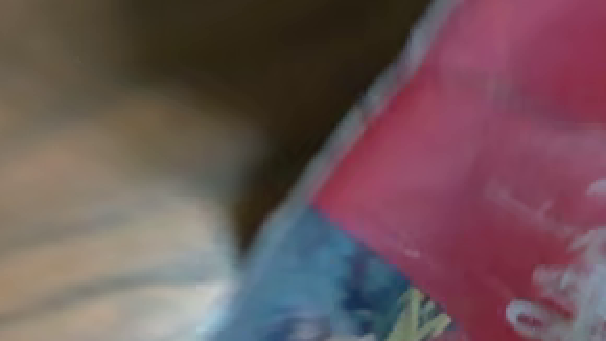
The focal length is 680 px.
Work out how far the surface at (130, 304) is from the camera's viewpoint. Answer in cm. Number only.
15.4

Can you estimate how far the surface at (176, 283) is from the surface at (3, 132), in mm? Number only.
50

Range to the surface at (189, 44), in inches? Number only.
5.7

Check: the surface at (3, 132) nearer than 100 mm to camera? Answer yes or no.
no

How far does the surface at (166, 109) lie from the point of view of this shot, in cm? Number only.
14.7

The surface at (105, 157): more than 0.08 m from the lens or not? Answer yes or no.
yes

